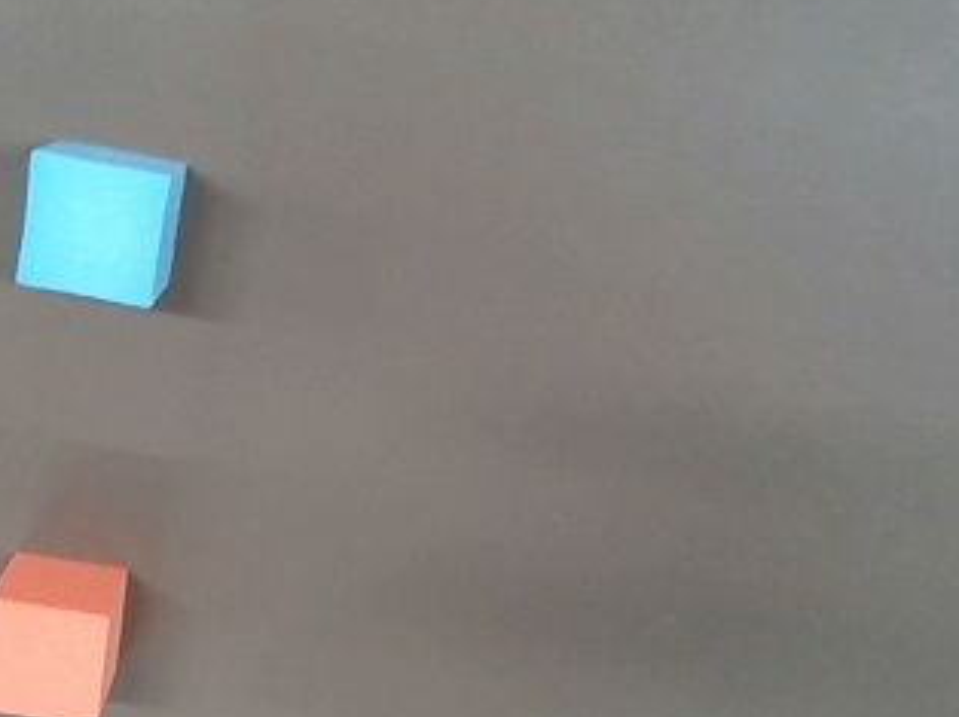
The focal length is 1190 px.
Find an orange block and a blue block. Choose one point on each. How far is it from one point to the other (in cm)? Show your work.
Orange block: at (50, 636), depth ≈ 57.6 cm
Blue block: at (105, 208), depth ≈ 51.0 cm
Gap across the image ≈ 19.9 cm
Depth gap = 57.6 - 51.0 = 6.6 cm
Total distance = √(gap across the image² + depth gap²) = √(19.9² + 6.6²) = 21.0 cm
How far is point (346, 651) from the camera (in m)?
0.647
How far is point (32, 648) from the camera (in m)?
0.578
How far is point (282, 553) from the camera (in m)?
0.628
